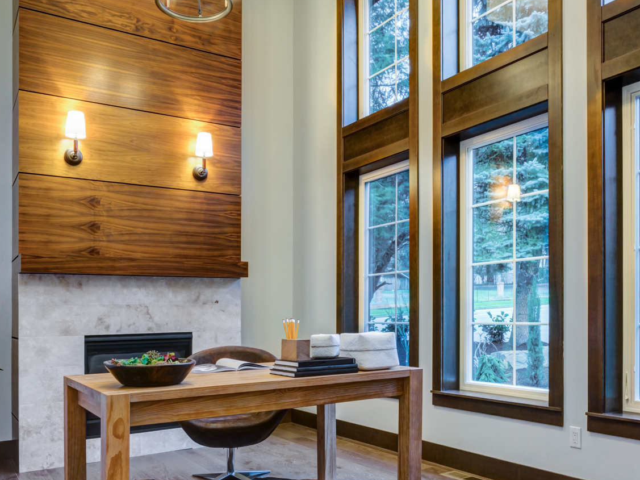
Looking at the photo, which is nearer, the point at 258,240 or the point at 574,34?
the point at 574,34

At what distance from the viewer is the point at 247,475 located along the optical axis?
331 cm

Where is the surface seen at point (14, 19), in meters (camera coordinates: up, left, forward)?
(1.51, 2.12, 4.33)

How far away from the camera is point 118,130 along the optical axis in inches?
165

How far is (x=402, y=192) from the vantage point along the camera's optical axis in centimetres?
455

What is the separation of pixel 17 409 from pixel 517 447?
3146 mm

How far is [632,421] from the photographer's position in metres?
2.69

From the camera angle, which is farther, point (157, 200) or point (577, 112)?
point (157, 200)

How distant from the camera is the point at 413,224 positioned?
13.6 feet

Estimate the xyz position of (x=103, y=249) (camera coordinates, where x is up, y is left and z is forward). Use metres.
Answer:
(-0.07, 1.46, 4.05)

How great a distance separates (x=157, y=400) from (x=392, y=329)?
263 cm

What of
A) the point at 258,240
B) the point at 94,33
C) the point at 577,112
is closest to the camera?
the point at 577,112

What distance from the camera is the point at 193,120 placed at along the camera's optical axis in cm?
455

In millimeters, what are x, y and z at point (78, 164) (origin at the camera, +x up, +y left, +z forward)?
(482, 1589, 4006)

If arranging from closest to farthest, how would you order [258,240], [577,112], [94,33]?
[577,112] < [94,33] < [258,240]

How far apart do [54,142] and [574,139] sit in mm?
3168

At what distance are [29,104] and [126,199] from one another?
81 centimetres

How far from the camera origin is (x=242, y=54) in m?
5.18

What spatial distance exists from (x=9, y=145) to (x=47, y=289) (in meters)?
1.12

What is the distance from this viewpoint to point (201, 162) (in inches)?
178

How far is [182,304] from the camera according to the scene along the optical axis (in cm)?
445

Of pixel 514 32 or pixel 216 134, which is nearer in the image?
pixel 514 32

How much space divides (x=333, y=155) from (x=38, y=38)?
2267 millimetres
